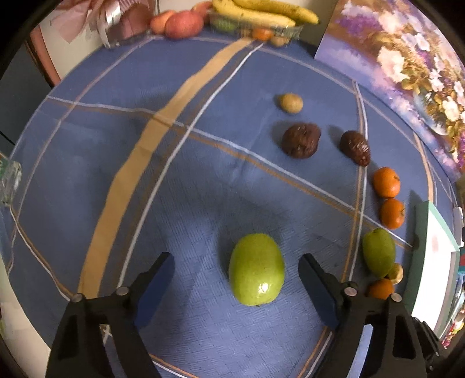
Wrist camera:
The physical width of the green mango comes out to 4 centimetres.
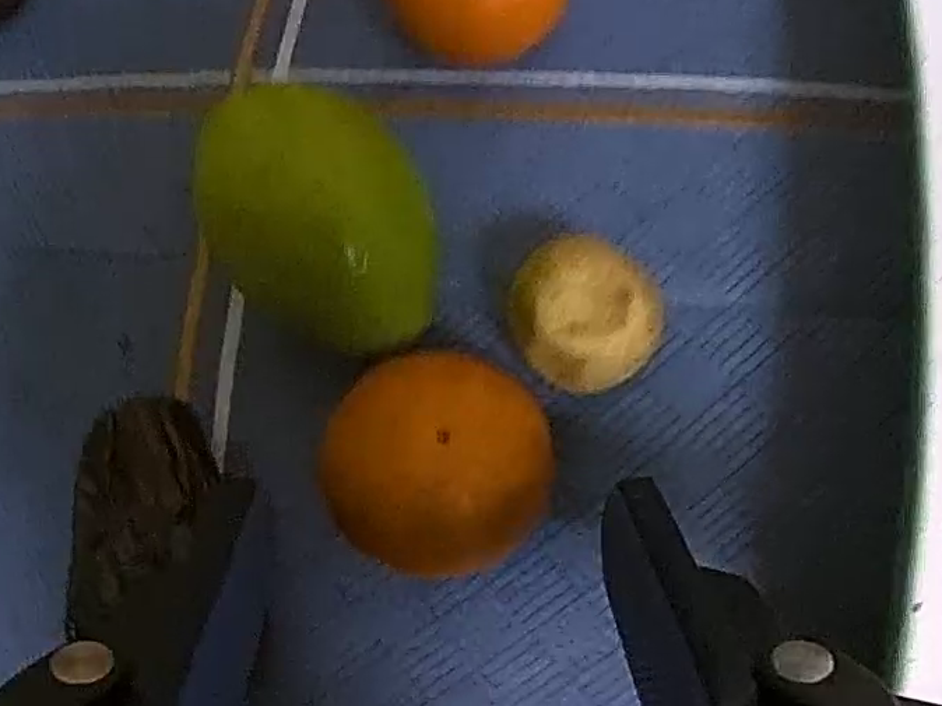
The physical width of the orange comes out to 4 centimetres.
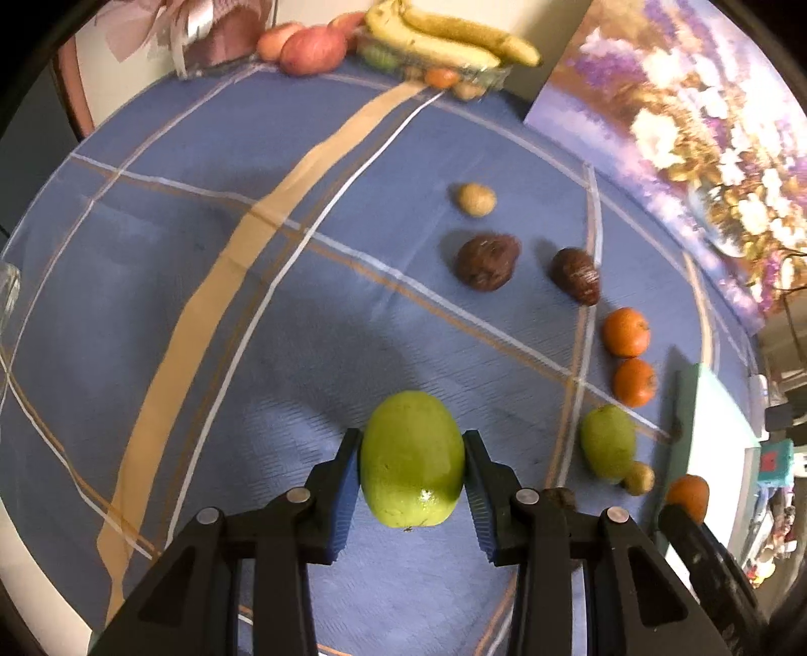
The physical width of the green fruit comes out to 4 centimetres.
